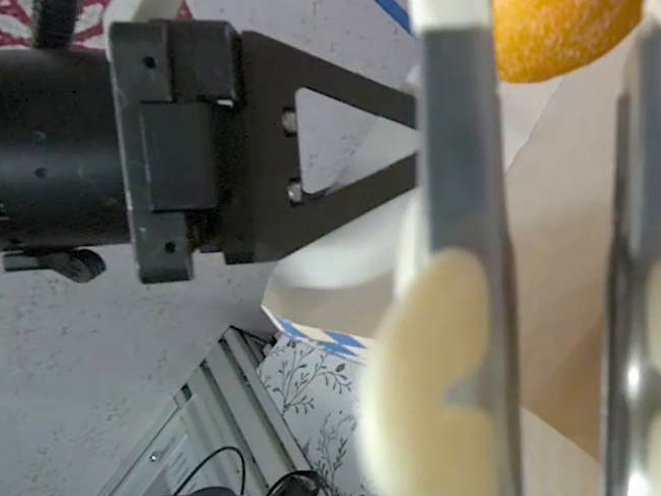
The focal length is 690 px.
Q1. Could you tell me how far apart the spot at [7, 127] and the spot at [84, 411] really are, in cm?
A1. 60.7 cm

Q2. Could you tell me how far apart the spot at [259, 434] and the spot at [25, 447] really are, in cm?
A2. 23.1 cm

Q3. Could you tell me how far apart the spot at [25, 215] and the spot at [330, 202] really are, in cm?
A3. 8.2 cm

Q4. I want to know how far the spot at [84, 411] is from the camera. Answer in cm.
A4. 79.1 cm

Q5. The spot at [25, 215] — depth, in cm?
A5. 23.4 cm

Q6. The spot at [259, 434] is how far from the camera, in cm?
A6. 69.4 cm

Q7. Which lies at a shorter distance from the camera: the spot at [324, 261] or the spot at [25, 447]?
A7. the spot at [324, 261]

